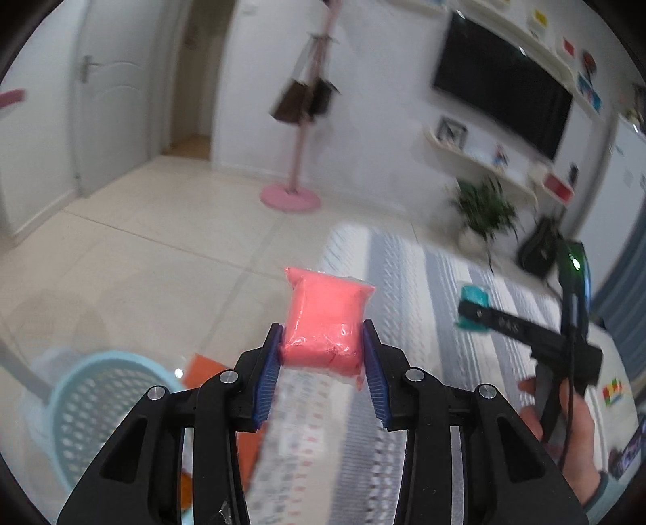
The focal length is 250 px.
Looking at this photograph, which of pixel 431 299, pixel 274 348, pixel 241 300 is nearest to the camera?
pixel 274 348

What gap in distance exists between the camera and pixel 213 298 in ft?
2.530

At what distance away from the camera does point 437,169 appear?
140.6cm

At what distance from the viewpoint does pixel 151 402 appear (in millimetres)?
64

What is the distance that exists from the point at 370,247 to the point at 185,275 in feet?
2.316

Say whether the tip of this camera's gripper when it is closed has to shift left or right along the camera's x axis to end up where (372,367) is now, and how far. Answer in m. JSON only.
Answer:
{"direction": "right", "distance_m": 0.021}

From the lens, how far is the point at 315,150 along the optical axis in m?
1.479

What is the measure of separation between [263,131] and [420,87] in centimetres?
104.5

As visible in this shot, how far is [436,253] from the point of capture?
0.499 metres

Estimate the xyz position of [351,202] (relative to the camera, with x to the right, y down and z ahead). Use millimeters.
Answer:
(191, -441, 1639)

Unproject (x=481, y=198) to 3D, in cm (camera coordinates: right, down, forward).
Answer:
(95.2, -41.7, 124.2)

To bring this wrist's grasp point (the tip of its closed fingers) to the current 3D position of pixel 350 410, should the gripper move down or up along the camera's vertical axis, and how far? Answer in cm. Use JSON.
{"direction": "down", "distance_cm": 10.7}

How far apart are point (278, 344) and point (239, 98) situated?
1749 millimetres

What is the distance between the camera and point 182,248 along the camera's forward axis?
3.027ft

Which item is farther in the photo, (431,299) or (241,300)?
(241,300)

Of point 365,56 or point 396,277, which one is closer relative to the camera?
point 396,277

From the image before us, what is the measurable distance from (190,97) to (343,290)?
3194 millimetres

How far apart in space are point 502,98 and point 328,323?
1742 millimetres

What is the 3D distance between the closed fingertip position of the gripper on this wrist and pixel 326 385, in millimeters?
135

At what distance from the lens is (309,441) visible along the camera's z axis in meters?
0.184

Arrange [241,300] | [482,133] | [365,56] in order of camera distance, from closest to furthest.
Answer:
[241,300]
[365,56]
[482,133]

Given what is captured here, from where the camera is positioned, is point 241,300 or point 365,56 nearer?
point 241,300

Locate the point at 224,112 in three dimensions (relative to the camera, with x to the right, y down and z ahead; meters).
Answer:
(-0.685, -1.070, 1.373)

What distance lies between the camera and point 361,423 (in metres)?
0.208

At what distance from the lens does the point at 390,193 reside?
1572 millimetres

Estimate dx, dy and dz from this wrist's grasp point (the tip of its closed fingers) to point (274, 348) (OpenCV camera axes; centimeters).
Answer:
(-2.3, 0.3, -2.0)

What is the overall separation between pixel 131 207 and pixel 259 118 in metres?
0.980
